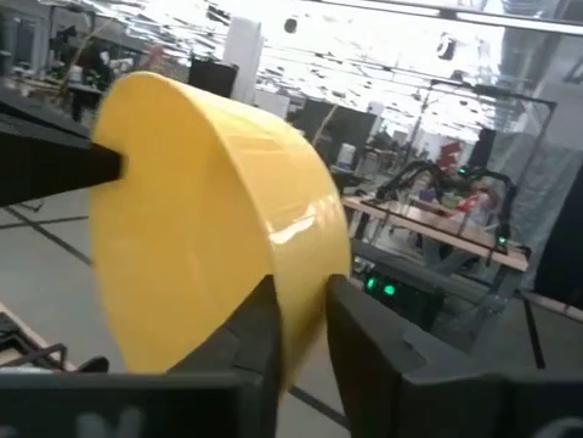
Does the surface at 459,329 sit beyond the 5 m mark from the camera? nope
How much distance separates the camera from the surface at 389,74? 4.12 m
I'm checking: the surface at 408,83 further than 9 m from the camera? nope
